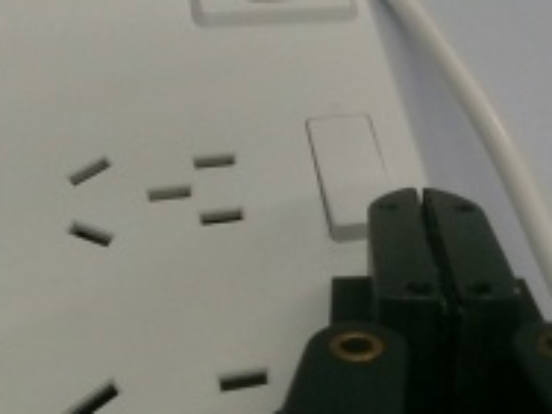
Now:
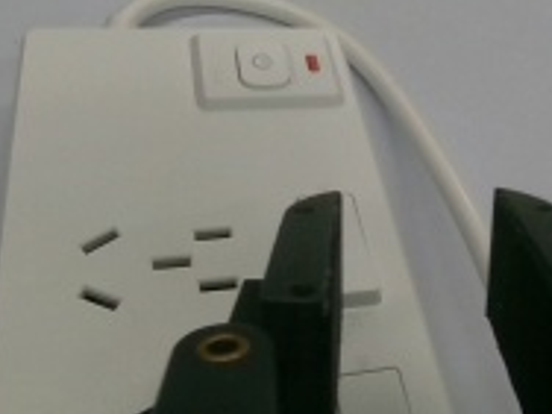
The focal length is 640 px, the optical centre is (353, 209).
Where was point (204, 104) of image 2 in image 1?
[201, 20]
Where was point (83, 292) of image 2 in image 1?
[73, 227]
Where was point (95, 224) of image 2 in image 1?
[84, 154]
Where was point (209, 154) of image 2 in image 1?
[209, 74]
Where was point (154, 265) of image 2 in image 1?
[150, 197]
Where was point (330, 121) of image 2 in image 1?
[341, 36]
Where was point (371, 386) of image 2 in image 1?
hidden
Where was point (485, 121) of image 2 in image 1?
[513, 38]
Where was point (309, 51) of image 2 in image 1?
out of view
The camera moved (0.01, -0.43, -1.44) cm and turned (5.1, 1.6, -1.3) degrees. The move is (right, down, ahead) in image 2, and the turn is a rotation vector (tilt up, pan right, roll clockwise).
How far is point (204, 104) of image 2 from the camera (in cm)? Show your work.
In image 1: (201, 20)
Lens distortion: small
With the camera's turn undone = (201, 20) rotated by (-5.1, -1.6, 1.3) degrees = (189, 76)
Disparity in y = 76 - 104 = -28 px
Pixels from centre = 76 - 209 = -133 px
Depth = (focal length * move down - pixels from centre * move ahead) / disparity = (640 * (-0.43) - (-133) * (-1.44)) / (-28) = (-275.2 - 191.52) / (-28) = -466.72 / (-28) = 16.7 cm
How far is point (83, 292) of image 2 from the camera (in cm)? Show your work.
In image 1: (73, 227)
Lens distortion: small
With the camera's turn undone = (73, 227) rotated by (-5.1, -1.6, 1.3) degrees = (49, 278)
Disparity in x = 49 - 83 = -34 px
Pixels from centre = 49 - 353 = -304 px
Depth = (focal length * move right - pixels from centre * move ahead) / disparity = (640 * 0.01 - (-304) * (-1.44)) / (-34) = (6.4 - 437.76) / (-34) = -431.36 / (-34) = 12.7 cm
